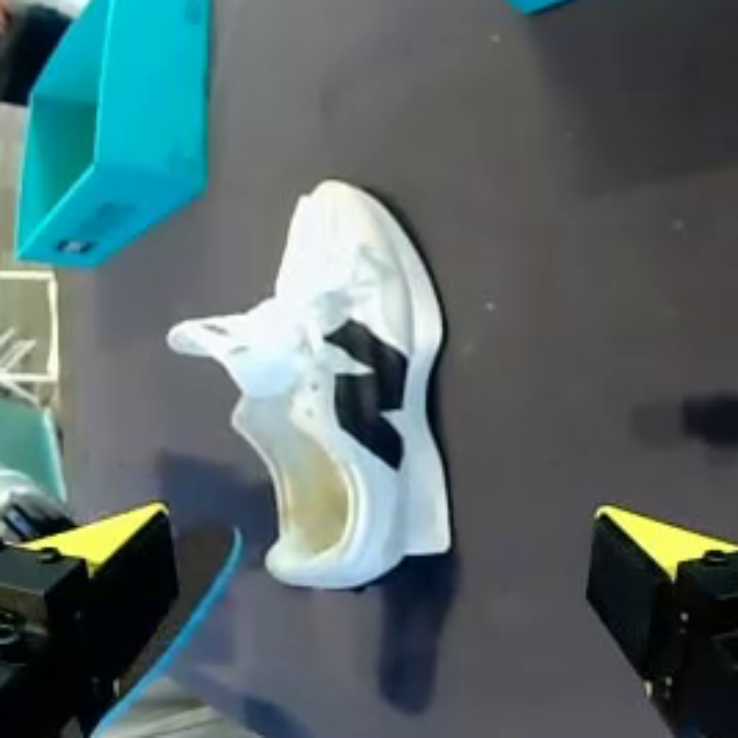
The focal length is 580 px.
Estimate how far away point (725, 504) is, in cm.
27.0
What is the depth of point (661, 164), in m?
0.31
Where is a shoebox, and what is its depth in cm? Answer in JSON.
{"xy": [114, 109], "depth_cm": 54.5}
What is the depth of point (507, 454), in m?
0.37
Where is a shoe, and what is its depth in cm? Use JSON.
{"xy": [330, 360], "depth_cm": 36.3}
